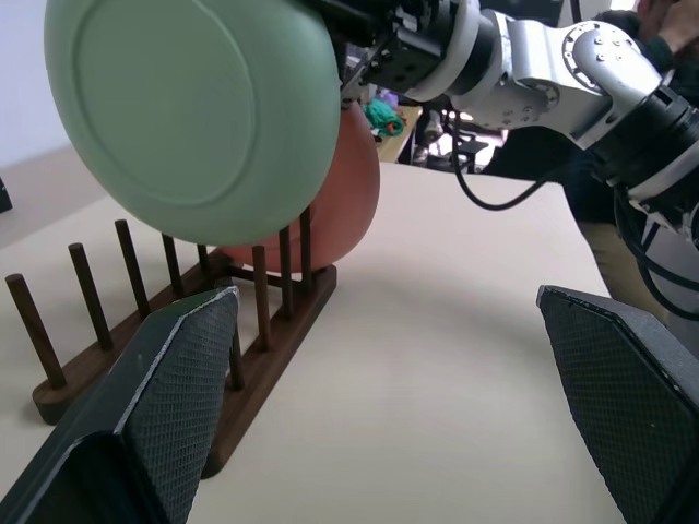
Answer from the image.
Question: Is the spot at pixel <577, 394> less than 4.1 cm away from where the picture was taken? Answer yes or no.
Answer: No.

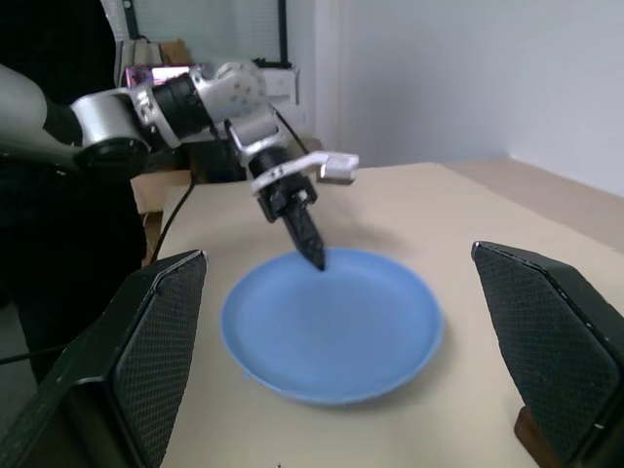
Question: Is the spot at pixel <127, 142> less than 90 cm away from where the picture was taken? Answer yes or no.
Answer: Yes.

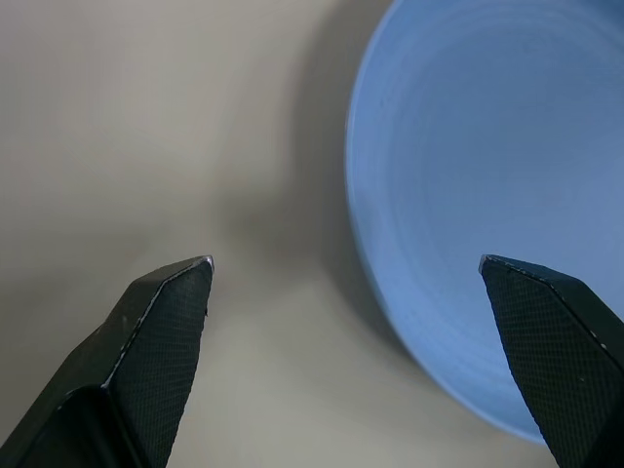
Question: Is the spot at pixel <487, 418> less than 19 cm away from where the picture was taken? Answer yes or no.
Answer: Yes.

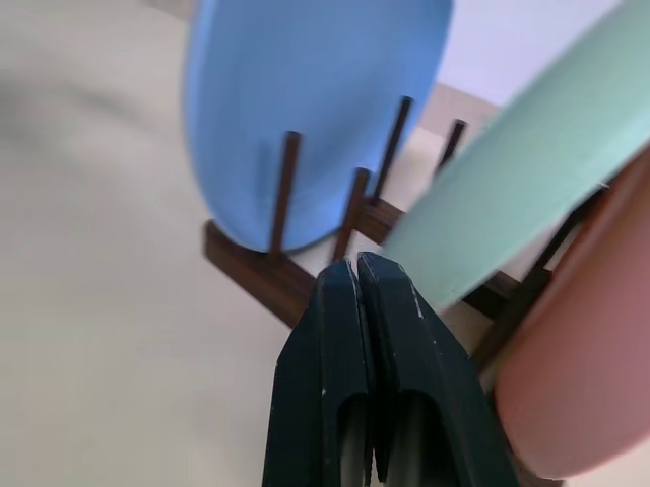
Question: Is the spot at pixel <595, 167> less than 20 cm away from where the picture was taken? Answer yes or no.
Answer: Yes.

